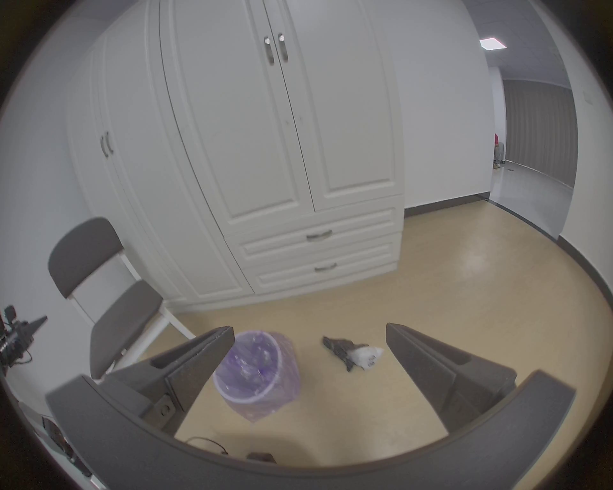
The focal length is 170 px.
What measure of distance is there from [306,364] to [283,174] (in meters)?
0.733

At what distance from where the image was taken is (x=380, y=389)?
1.410ft

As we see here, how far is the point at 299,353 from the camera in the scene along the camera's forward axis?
61.8 cm

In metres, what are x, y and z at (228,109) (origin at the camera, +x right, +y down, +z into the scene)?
(-0.255, -0.445, 0.414)

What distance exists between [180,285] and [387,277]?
116.7 cm

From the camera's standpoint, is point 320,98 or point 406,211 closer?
point 320,98

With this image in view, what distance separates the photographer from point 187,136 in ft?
1.423

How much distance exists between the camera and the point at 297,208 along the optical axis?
629 millimetres

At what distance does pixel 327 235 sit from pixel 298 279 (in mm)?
283

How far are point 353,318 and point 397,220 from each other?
490 millimetres

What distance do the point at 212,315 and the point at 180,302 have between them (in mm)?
232

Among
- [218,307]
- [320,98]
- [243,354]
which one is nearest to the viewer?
[320,98]

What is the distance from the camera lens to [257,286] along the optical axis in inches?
32.62

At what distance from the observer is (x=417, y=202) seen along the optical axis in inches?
49.17

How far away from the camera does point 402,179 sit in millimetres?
591

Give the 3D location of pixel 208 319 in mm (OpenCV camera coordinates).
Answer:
(-594, 450, 856)

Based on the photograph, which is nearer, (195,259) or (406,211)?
(195,259)

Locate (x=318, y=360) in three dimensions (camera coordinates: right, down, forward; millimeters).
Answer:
(47, 462, 578)

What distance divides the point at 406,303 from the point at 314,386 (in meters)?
0.541

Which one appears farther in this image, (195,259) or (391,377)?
(195,259)

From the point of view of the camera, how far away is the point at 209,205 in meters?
0.581

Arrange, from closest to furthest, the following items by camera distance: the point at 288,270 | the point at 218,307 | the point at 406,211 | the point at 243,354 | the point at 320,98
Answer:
the point at 320,98 → the point at 243,354 → the point at 288,270 → the point at 218,307 → the point at 406,211

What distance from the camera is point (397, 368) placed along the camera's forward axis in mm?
469
